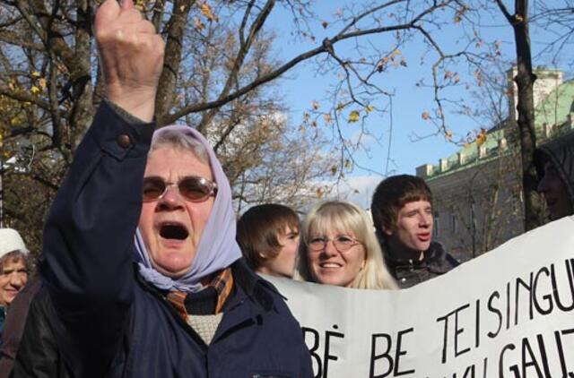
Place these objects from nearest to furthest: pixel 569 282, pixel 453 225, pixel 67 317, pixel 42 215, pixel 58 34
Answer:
pixel 67 317
pixel 569 282
pixel 58 34
pixel 42 215
pixel 453 225

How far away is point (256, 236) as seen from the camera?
4.42 meters

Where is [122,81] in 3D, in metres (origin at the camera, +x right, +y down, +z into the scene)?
(-0.29, -0.19, 1.55)

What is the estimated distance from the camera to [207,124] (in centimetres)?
1478

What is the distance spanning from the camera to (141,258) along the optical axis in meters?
2.08

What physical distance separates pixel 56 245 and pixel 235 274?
0.78 metres

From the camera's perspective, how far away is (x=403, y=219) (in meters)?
4.59

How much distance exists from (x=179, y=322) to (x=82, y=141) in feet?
1.87

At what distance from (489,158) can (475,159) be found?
4528 mm

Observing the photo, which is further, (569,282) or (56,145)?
(56,145)

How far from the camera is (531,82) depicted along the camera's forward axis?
702cm

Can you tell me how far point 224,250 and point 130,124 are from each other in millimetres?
684

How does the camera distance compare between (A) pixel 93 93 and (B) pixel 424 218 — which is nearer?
(B) pixel 424 218

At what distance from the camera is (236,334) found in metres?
2.05

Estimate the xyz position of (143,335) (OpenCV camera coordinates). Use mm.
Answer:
(-299, 305, 1842)

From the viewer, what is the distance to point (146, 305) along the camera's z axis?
6.28 feet

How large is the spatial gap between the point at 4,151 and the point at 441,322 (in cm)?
1194

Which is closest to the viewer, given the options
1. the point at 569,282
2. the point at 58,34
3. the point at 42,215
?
the point at 569,282

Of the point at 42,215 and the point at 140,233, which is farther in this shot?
the point at 42,215

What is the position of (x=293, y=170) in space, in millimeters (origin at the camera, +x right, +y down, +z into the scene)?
(202, -551, 26578)

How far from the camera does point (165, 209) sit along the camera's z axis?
212 cm

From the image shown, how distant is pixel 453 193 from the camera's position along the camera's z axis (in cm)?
3538

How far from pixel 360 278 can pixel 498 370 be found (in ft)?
2.44
